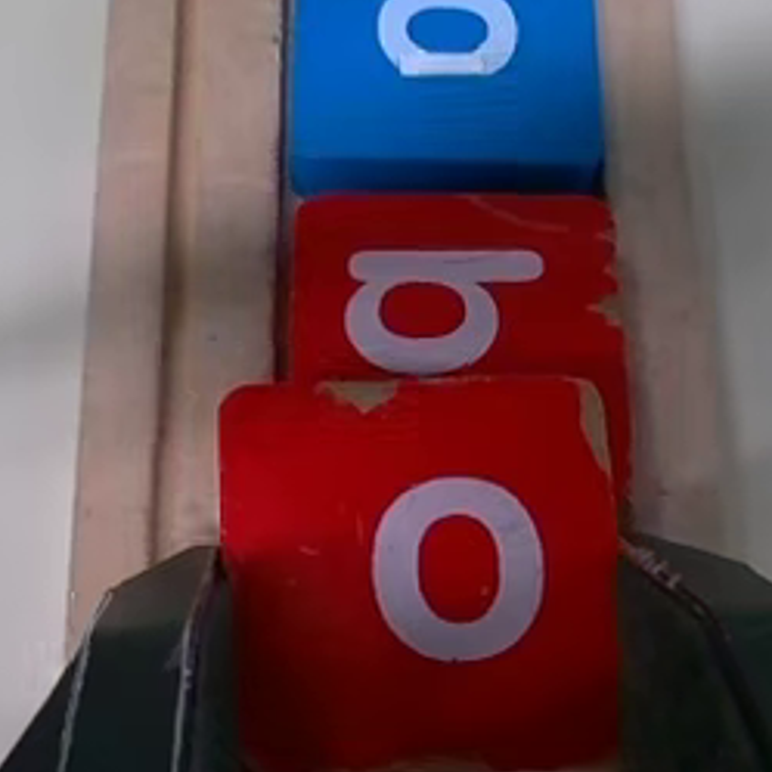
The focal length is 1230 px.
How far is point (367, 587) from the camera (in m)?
0.094
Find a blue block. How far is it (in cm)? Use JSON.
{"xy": [488, 119], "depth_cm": 12.1}
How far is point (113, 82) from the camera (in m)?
0.131
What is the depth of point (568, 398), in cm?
9.9
